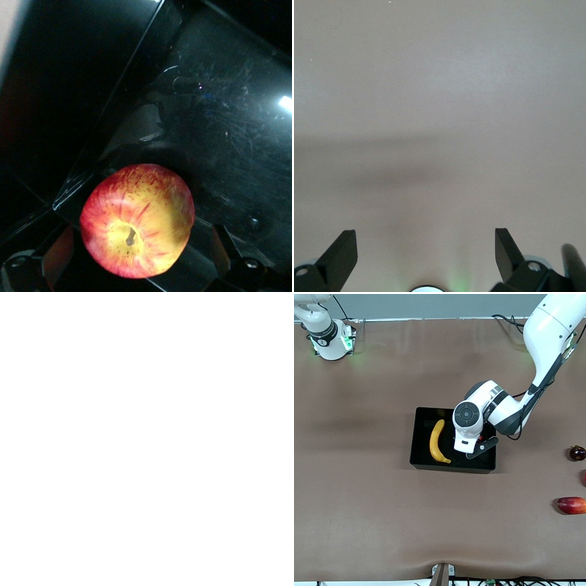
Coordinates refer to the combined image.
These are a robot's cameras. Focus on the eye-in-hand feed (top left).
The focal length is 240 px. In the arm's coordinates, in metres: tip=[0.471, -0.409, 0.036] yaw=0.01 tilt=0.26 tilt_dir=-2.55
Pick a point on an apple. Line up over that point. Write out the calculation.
Apple: pixel (137, 220)
Going straight down, the gripper lands at: (142, 237)
Gap right in the picture ~ 0.005 m, after correcting for the viewing angle (in raw pixels, the point is left of the landing spot)
Gap up in the picture ~ 0.028 m
Picture right, in the arm's axes = (cos(yaw), sin(yaw)) = (cos(0.01), sin(0.01)) = (1.000, 0.010)
Picture up, in the arm's axes = (-sin(yaw), cos(yaw)) = (-0.010, 1.000)
Move = gap right * picture right + gap up * picture up = 0.005 * (1.000, 0.010) + 0.028 * (-0.010, 1.000) = (0.005, 0.028) m
Target = tip + move = (0.471, -0.409) + (0.005, 0.028) = (0.476, -0.381) m
Distance to move = sqrt(0.005**2 + 0.028**2) = 0.028 m
Lined up before moving (within 0.02 m)? 0.028 >= 0.02, so no
